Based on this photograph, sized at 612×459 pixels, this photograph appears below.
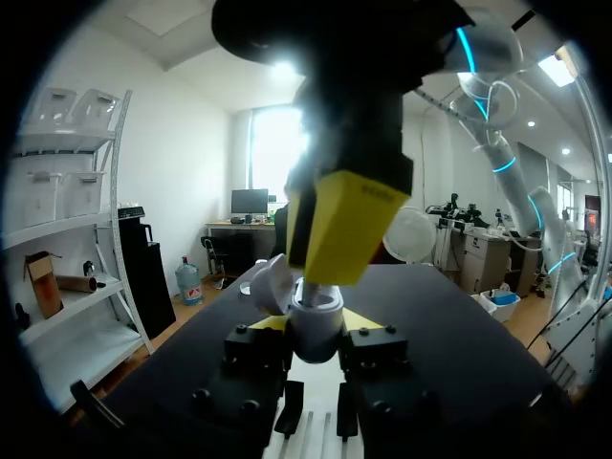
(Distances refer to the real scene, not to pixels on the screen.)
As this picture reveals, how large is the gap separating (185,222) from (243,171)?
126.9 cm

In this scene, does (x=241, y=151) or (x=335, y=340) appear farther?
(x=241, y=151)

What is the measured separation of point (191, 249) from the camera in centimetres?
210.1

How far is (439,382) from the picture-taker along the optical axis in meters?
0.18

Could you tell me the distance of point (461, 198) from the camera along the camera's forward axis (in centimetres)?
230.4

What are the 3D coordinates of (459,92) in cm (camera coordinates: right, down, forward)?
(190.4, -186.9, 162.3)

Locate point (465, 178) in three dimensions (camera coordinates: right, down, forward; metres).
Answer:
(2.157, -0.799, 2.222)

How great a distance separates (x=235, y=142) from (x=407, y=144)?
2.66 m

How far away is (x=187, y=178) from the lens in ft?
6.43

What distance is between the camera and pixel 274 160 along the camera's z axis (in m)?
2.84

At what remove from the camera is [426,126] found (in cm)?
244.7

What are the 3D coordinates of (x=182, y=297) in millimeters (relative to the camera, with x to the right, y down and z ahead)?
(-1352, 651, 1651)

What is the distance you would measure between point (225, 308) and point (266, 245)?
7.455 ft

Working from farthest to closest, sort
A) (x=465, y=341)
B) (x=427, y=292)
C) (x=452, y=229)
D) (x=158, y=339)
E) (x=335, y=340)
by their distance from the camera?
(x=452, y=229), (x=158, y=339), (x=427, y=292), (x=465, y=341), (x=335, y=340)

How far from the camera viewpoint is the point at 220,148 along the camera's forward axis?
99.13 inches

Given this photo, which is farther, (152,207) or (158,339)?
(152,207)

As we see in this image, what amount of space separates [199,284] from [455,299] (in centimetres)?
206.3

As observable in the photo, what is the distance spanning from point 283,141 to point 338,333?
307.5 centimetres

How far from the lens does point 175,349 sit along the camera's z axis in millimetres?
244

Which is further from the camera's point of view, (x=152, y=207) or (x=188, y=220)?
(x=188, y=220)

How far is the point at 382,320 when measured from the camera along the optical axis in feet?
1.21

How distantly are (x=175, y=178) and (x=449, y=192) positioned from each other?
3.57m

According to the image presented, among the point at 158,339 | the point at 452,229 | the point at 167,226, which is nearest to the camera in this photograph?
the point at 158,339
